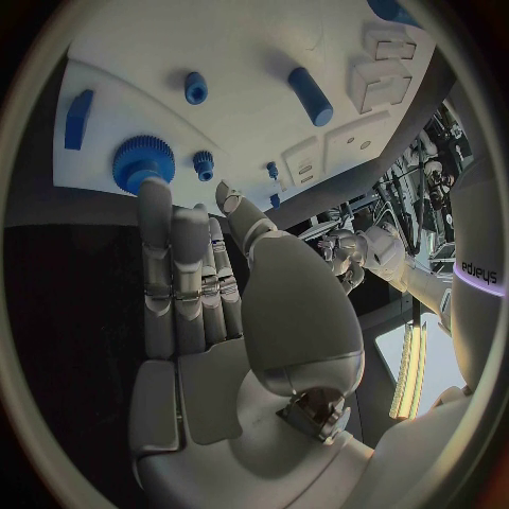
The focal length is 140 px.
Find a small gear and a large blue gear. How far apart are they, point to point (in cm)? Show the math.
Small gear: pixel (204, 162), depth ≈ 12.9 cm
Large blue gear: pixel (144, 160), depth ≈ 9.3 cm
Offset across the image ≈ 4.5 cm
Depth offset = 12.9 − 9.3 = 3.6 cm
Distance = √(offset across the image² + depth offset²) = √(4.5² + 3.6²) = 5.8 cm
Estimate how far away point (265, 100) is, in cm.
9.3
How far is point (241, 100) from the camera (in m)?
0.09
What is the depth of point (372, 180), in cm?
40.4
